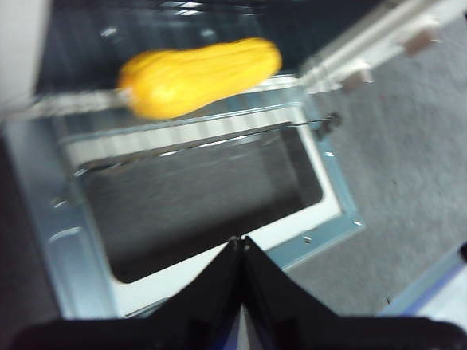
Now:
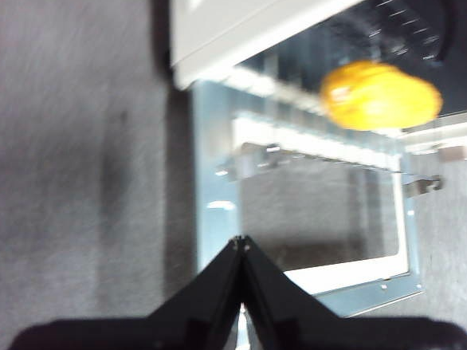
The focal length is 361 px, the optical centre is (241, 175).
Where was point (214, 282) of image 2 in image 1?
on the gripper
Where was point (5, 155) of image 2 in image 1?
out of view
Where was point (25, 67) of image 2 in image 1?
out of view
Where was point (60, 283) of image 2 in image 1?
out of view
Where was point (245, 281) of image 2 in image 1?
on the gripper
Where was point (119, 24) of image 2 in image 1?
out of view
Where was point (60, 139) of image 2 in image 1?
out of view
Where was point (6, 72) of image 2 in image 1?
out of view
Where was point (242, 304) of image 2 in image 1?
on the gripper
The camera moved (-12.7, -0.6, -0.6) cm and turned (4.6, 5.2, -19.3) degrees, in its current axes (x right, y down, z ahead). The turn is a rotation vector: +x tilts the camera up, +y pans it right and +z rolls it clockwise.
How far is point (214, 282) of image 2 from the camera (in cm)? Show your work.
Same point in image 1: it moves with the camera, so can't triangulate
Depth by eye ≈ 9.4 cm
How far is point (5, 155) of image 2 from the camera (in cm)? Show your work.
Same point in image 1: out of view, so can't triangulate
Depth by eye ≈ 18.6 cm
